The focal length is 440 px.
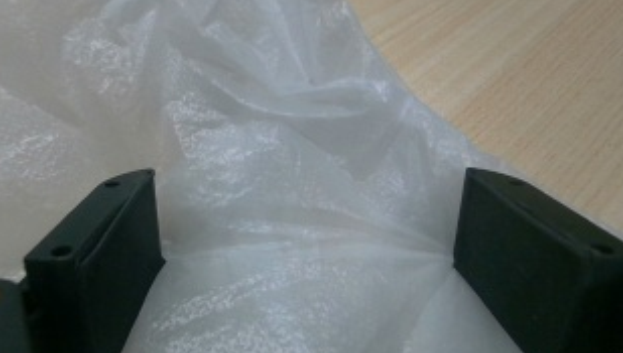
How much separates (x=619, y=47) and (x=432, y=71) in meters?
0.065

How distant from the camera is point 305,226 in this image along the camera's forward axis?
0.095 metres

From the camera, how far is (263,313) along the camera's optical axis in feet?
0.276

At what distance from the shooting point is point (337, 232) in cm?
9.5

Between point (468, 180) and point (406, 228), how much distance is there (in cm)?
1.7

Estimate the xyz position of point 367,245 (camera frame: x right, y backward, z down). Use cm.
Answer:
(1.2, -9.4, 1.5)

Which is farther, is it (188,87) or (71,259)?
(188,87)

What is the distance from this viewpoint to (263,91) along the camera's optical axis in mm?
116

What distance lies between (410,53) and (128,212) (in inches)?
4.06

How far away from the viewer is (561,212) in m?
0.078

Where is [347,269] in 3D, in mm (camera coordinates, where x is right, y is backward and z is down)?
(7, -90, 19)

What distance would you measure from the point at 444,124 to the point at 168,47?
0.261 feet

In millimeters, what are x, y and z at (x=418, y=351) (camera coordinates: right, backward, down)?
(20, -84, 33)

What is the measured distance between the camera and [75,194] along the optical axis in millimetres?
95

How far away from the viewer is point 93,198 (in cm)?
7.7

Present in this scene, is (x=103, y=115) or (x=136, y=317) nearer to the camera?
(x=136, y=317)

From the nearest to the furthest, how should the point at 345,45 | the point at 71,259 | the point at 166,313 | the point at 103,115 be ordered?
1. the point at 71,259
2. the point at 166,313
3. the point at 103,115
4. the point at 345,45

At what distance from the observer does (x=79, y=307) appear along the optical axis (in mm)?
62

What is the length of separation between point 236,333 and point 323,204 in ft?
0.106

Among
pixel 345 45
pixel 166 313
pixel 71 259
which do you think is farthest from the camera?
pixel 345 45

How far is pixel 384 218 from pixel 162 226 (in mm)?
49

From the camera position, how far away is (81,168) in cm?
9.8

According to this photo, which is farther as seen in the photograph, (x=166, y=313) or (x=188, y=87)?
(x=188, y=87)
